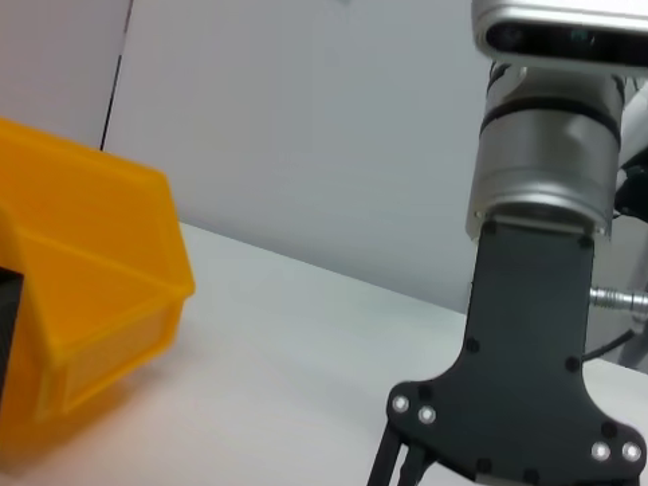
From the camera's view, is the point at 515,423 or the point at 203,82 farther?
the point at 203,82

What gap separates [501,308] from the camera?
0.276 meters

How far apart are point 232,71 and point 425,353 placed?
1.110 feet

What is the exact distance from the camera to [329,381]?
0.553 m

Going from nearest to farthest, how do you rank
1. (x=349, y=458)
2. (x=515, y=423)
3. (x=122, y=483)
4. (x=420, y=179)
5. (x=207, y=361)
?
(x=515, y=423) < (x=122, y=483) < (x=349, y=458) < (x=207, y=361) < (x=420, y=179)

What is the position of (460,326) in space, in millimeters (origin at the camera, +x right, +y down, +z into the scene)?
(123, 75, 737)

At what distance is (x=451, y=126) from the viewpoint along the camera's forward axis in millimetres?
781

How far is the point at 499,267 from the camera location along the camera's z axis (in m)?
0.280

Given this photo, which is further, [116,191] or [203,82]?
[203,82]

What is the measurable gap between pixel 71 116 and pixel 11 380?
0.450m

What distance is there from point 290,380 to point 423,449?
277 mm

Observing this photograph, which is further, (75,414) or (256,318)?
(256,318)

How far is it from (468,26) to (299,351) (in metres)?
0.358

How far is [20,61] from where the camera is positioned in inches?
25.77

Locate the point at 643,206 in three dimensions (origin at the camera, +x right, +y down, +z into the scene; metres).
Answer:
(0.739, -0.086, 1.915)

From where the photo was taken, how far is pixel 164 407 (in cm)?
46.3

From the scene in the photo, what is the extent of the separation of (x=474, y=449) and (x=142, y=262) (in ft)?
0.887

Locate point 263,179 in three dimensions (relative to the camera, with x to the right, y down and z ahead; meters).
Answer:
(-0.061, -0.064, 0.817)

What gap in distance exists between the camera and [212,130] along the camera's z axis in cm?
81.2

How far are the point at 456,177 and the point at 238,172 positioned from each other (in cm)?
21.7

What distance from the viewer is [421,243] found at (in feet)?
2.667

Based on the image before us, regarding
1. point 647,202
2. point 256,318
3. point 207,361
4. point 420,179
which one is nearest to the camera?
point 207,361

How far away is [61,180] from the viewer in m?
0.482
